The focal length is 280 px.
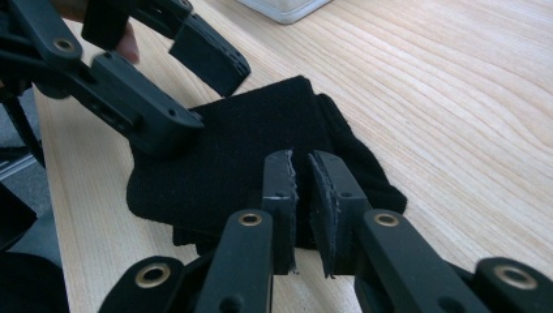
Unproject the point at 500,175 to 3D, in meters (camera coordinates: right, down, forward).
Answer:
(0.105, 0.009, 0.131)

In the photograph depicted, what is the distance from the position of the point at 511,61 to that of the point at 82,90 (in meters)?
0.224

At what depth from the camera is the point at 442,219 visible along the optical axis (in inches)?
4.87

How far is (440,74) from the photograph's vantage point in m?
0.174

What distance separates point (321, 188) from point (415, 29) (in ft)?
0.592

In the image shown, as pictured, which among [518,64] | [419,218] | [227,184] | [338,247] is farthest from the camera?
[518,64]

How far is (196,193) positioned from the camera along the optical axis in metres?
0.093

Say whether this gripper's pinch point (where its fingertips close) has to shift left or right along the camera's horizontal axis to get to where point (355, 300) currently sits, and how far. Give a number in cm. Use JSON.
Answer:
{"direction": "right", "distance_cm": 2.2}

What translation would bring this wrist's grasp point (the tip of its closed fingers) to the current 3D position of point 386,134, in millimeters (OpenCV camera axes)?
(52, -18, 42)

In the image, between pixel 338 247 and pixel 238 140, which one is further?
pixel 238 140

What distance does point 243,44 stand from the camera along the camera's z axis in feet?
0.746

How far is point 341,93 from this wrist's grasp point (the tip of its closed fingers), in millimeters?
87

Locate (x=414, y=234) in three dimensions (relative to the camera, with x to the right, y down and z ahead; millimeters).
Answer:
(30, 17, 61)

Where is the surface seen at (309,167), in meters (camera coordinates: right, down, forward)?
(0.011, 0.004, 0.095)

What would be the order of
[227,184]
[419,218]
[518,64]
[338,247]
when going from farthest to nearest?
[518,64]
[419,218]
[227,184]
[338,247]

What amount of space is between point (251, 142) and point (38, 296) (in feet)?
0.707

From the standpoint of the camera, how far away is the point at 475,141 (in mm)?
144

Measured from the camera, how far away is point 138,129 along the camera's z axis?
0.101 meters

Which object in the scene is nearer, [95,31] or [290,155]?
[290,155]

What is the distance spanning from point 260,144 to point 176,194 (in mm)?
33

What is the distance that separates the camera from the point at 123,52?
0.495ft

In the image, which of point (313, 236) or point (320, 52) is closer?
point (313, 236)

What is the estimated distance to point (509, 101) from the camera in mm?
155

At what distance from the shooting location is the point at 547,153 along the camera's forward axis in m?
0.134

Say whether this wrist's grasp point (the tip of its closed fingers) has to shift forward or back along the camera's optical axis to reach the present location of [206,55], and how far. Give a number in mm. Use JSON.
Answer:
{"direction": "forward", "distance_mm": 30}

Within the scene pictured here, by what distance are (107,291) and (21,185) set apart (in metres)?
1.263
